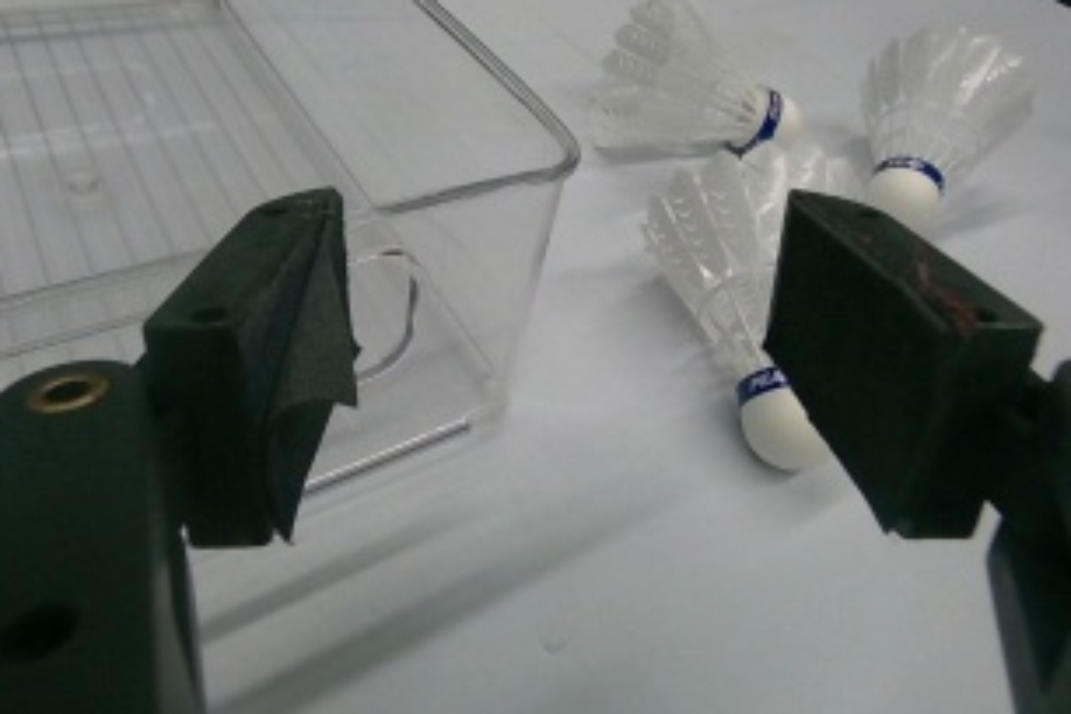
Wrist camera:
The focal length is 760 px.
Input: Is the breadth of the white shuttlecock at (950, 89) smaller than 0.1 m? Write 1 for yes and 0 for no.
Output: 1
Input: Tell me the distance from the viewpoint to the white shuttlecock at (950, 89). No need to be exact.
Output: About 28 cm
